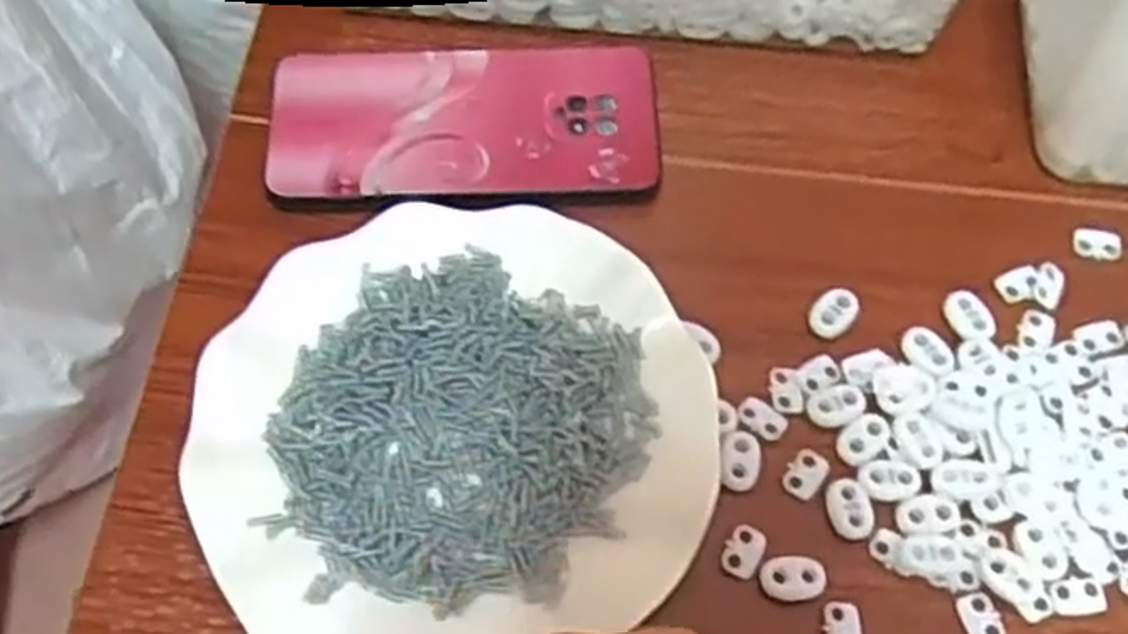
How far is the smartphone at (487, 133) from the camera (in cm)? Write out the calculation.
Edges: (269, 128), (658, 118)
Actual size parallel to the image plane ≈ 16.7 cm
Size in pixels = √((658 − 269)² + (128 − 118)²) = 389 px
Focal length ≈ 1070 px
Distance from the camera = focal length × actual size ÷ size in pixels = 1070 × 16.7 ÷ 389 = 45.9 cm
